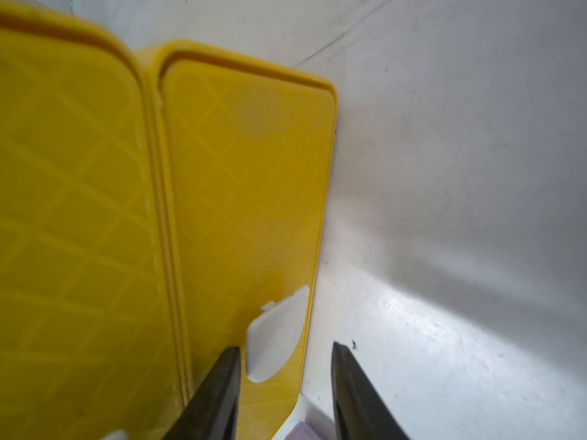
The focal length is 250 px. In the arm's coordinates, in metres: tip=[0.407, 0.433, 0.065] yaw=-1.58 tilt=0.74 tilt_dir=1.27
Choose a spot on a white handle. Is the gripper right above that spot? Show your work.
White handle: pixel (277, 336)
Spot straight below the gripper: (344, 307)
Offset right in the image ~ -0.014 m
Offset up in the image ~ -0.002 m
Image right, in the arm's axes = (cos(yaw), sin(yaw)) = (cos(-1.58), sin(-1.58)) = (-0.009, -1.000)
Image up, in the arm's axes = (-sin(yaw), cos(yaw)) = (1.000, -0.009)
Move = offset right * image right + offset up * image up = -0.014 * (-0.009, -1.000) + (-0.002) * (1.000, -0.009) = (-0.002, 0.014) m
Target = tip + move = (0.407, 0.433) + (-0.002, 0.014) = (0.405, 0.447) m
Length of the move = sqrt((-0.002)**2 + 0.014**2) = 0.014 m
Lined up (within 0.02 m)? 0.014 < 0.02, so yes
